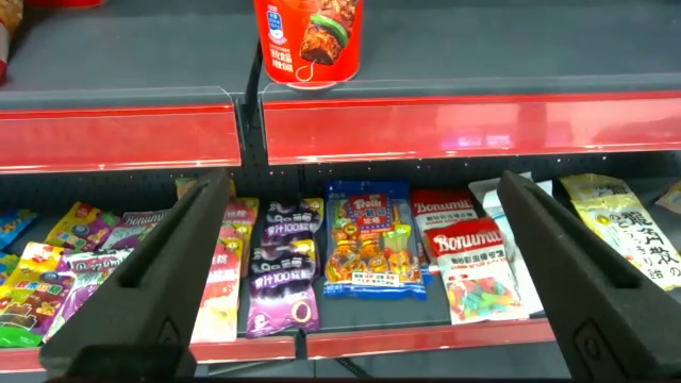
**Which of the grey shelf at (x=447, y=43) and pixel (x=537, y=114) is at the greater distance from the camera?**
grey shelf at (x=447, y=43)

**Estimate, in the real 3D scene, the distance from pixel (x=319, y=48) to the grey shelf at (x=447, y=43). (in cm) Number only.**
11.7

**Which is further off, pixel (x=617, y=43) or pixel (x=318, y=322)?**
pixel (x=318, y=322)

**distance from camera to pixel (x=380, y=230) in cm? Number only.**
60.1

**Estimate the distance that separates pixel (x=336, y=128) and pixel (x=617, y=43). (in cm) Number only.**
23.3

